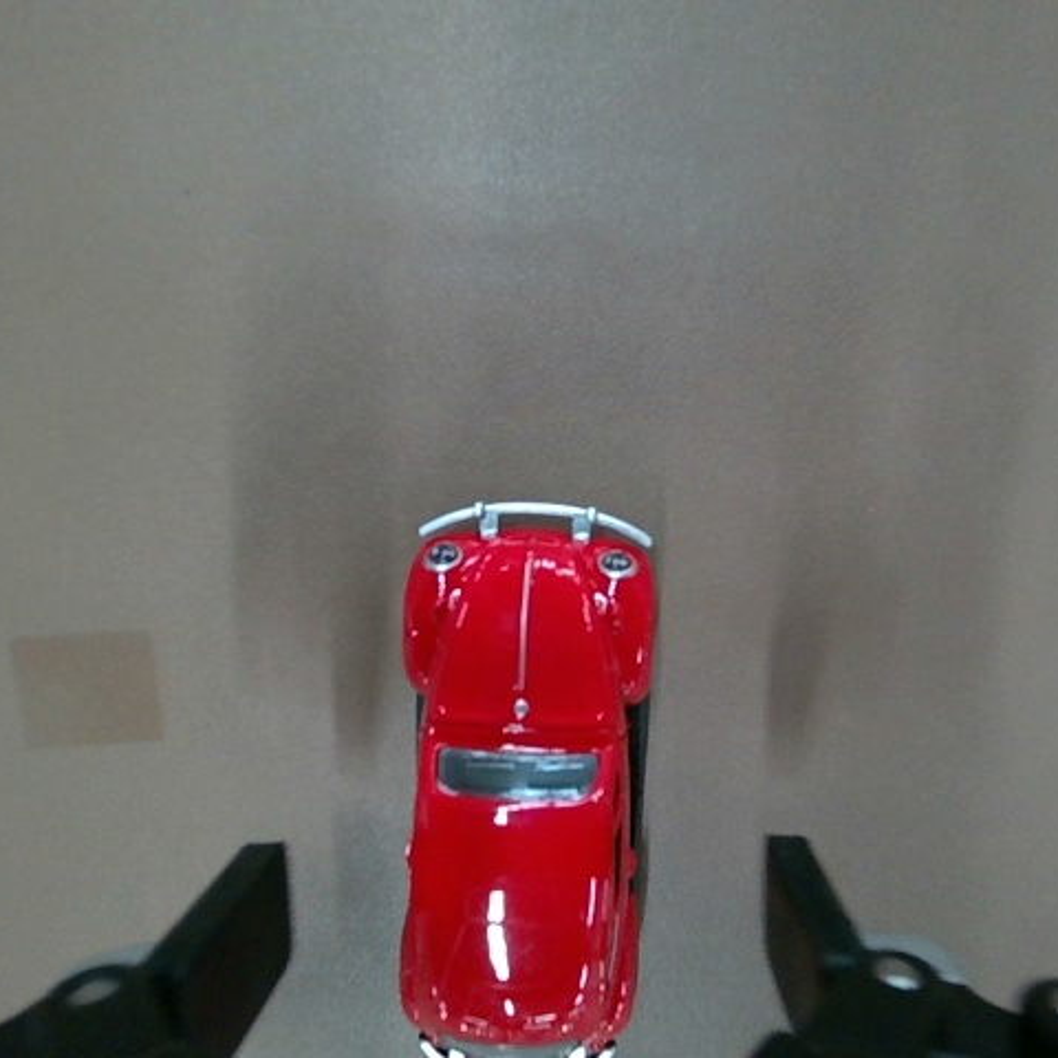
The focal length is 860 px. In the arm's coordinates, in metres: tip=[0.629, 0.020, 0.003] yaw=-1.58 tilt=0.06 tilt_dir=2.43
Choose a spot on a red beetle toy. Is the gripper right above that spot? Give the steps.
Red beetle toy: at (521, 803)
Spot straight below the gripper: (530, 861)
Offset right in the image ≈ 0.001 m
Offset up in the image ≈ 0.023 m
Image right, in the arm's axes = (cos(yaw), sin(yaw)) = (cos(-1.58), sin(-1.58)) = (-0.009, -1.000)
Image up, in the arm's axes = (-sin(yaw), cos(yaw)) = (1.000, -0.009)
Move = offset right × image right + offset up × image up = 0.001 × (-0.009, -1.000) + 0.023 × (1.000, -0.009) = (0.023, -0.001) m
Goal = tip + move = (0.629, 0.020) + (0.023, -0.001) = (0.652, 0.019) m
Distance to move = √(0.023² + (-0.001)²) = 0.023 m
Lined up (within 0.02 m)? 0.023 ≥ 0.02, so no
